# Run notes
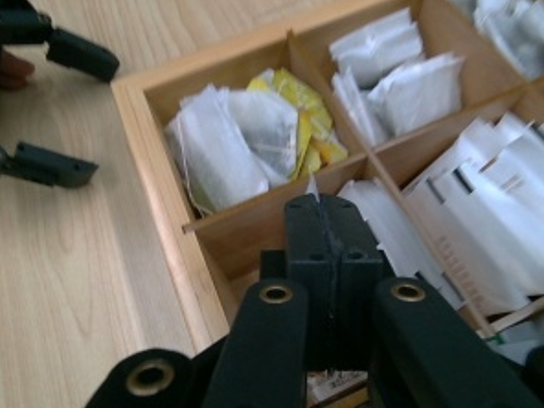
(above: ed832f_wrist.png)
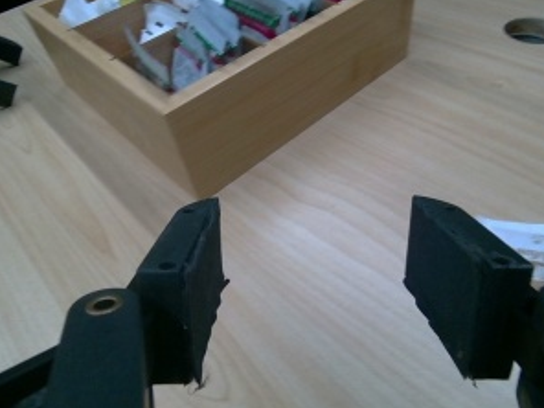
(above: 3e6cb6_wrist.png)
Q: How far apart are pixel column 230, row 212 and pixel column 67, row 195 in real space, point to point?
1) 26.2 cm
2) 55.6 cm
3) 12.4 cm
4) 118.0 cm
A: 3
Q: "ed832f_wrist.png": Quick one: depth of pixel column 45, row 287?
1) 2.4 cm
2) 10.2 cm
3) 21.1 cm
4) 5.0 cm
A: 3
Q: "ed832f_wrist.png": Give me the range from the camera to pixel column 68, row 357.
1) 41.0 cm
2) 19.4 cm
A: 2
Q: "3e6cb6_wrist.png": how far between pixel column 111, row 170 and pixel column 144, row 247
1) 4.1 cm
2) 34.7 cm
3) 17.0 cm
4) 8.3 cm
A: 4
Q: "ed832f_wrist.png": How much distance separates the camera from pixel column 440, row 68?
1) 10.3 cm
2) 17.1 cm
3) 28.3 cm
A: 2
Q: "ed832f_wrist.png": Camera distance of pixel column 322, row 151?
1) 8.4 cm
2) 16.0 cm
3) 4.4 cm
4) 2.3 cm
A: 2
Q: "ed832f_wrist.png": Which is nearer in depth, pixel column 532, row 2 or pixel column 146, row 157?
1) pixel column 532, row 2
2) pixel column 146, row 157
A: 2
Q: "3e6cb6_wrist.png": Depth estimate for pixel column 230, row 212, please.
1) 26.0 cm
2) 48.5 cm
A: 1
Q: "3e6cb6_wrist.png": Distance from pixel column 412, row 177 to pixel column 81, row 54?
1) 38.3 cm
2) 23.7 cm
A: 2
